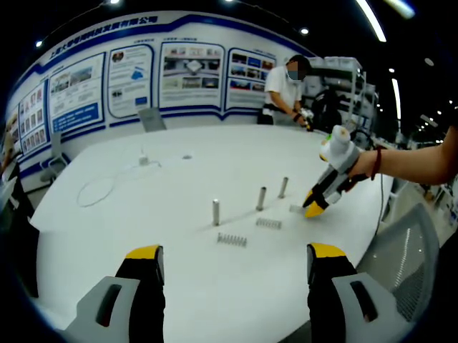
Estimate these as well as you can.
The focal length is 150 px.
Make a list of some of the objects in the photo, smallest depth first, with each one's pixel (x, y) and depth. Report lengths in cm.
- metal spring: [241, 241]; 25.7 cm
- metal cylindrical pin: [215, 203]; 26.3 cm
- metal spring: [276, 224]; 29.8 cm
- metal cylindrical pin: [260, 206]; 33.1 cm
- metal spring: [295, 209]; 34.4 cm
- gray mesh chair: [151, 118]; 130.0 cm
- small white box: [316, 61]; 177.3 cm
- small white box: [313, 86]; 207.2 cm

